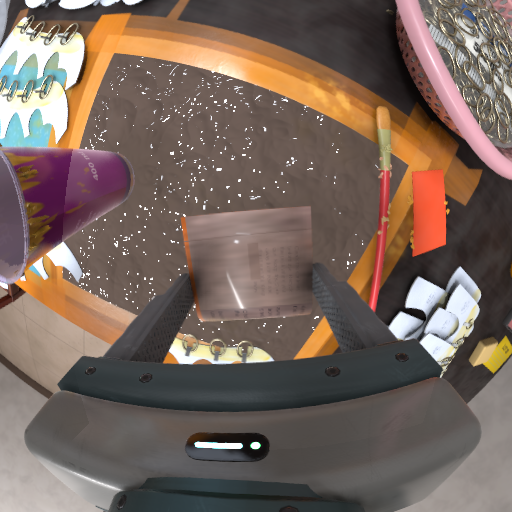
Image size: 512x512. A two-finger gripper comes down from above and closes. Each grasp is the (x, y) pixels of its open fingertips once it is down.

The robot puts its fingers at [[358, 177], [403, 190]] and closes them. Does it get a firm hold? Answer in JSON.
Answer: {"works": true}

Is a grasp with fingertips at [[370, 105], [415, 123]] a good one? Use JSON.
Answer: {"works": false, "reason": "off_balance"}

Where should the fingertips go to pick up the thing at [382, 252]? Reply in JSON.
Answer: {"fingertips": [[367, 216], [396, 216]]}

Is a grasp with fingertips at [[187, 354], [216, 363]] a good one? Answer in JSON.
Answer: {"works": false, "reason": "misses"}

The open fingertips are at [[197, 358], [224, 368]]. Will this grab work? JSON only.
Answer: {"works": false, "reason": "misses"}

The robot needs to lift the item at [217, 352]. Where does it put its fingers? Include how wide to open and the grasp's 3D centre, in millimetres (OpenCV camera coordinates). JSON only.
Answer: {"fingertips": [[208, 342], [228, 360]], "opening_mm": 37, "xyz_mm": [-44, 114, 277]}

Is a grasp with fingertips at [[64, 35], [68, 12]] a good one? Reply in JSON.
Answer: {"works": false, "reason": "misses"}

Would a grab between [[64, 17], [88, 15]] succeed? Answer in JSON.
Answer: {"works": false, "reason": "misses"}

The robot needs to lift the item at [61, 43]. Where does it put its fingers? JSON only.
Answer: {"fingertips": [[54, 39], [77, 37]]}

